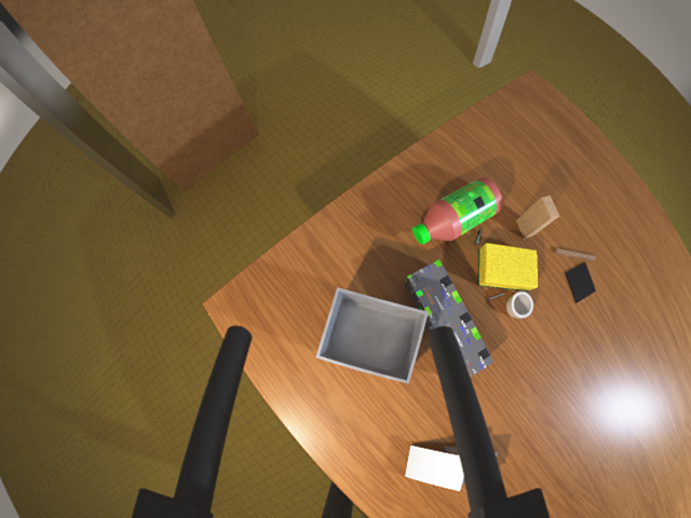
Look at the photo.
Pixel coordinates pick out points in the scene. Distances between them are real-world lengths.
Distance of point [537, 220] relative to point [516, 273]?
Roughly 94 millimetres.

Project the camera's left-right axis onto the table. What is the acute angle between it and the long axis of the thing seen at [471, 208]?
Roughly 29°.

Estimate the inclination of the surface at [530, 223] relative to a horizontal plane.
Roughly 90°.

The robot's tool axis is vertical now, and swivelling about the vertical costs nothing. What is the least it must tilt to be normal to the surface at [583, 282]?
Roughly 0°.

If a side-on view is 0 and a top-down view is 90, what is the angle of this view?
Roughly 74°.

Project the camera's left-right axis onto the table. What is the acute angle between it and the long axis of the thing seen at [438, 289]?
Roughly 64°.

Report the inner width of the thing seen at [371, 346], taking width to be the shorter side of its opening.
Roughly 87 millimetres.

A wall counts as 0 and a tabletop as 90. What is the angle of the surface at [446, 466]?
Roughly 55°.

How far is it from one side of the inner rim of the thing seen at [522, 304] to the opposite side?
Roughly 34 millimetres.

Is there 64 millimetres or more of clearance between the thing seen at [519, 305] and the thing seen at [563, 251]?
Yep.

